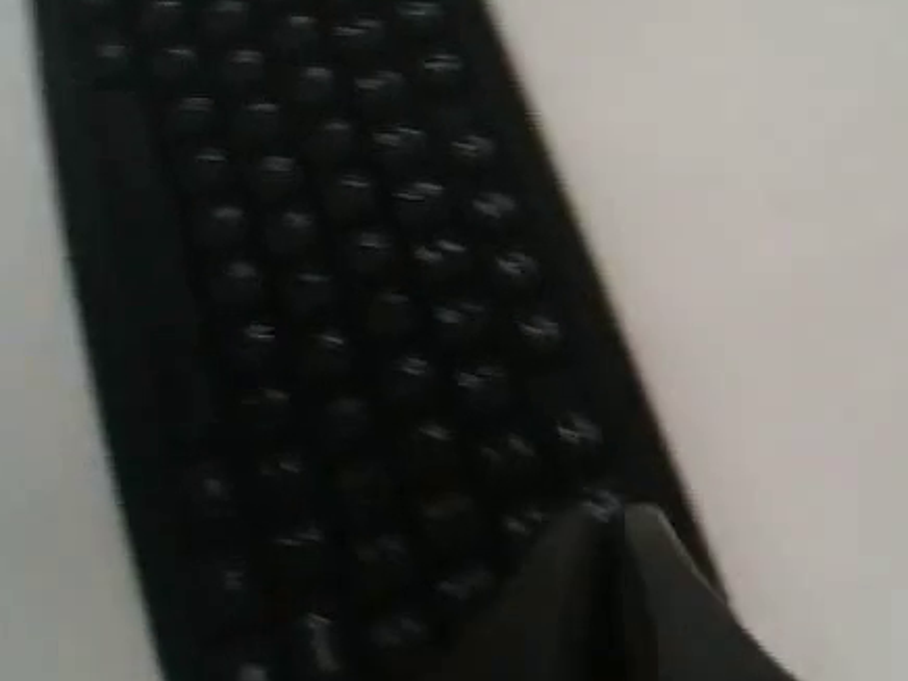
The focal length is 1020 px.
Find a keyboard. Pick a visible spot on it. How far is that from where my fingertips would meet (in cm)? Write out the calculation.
Where the fingertips would meet: at (603, 637), depth ≈ 12.0 cm
Keyboard: at (363, 367), depth ≈ 27.0 cm
Forward = object depth - fingertip depth = 27.0 - 12.0 = 15.0 cm
Right of the fingertips ≈ -6.1 cm
Down from the fingertips ≈ -2.9 cm
Straight-line distance = sqrt(forward^2 + right^2 + down^2) = sqrt(15.0^2 + (-6.1)^2 + (-2.9)^2) = 16.5 cm
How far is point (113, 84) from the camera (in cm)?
31.1
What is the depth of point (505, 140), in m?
0.288
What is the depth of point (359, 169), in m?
0.289
